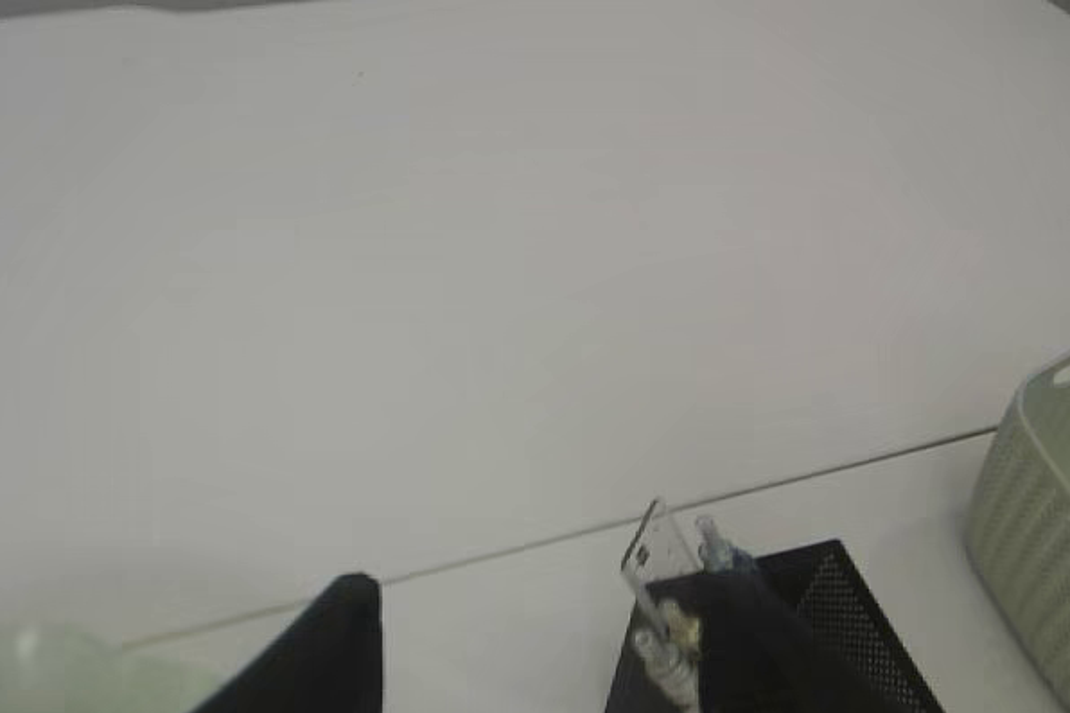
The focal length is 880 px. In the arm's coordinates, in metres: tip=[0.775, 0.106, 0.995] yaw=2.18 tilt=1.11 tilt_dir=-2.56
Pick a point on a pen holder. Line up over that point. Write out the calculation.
Pen holder: pixel (848, 629)
Going straight down, the gripper lands: below the image
Error right in the image ≈ 0.113 m
Error up in the image ≈ 0.085 m
Image right, in the arm's axes = (cos(yaw), sin(yaw)) = (cos(2.18), sin(2.18)) = (-0.572, 0.820)
Image up, in the arm's axes = (-sin(yaw), cos(yaw)) = (-0.820, -0.572)
Move = error right * image right + error up * image up = 0.113 * (-0.572, 0.820) + 0.085 * (-0.820, -0.572) = (-0.134, 0.044) m
Target = tip + move = (0.775, 0.106) + (-0.134, 0.044) = (0.641, 0.150) m
Length of the move = sqrt((-0.134)^2 + 0.044^2) = 0.141 m
Lined up before moving (within 0.02 m)? 0.141 >= 0.02, so no
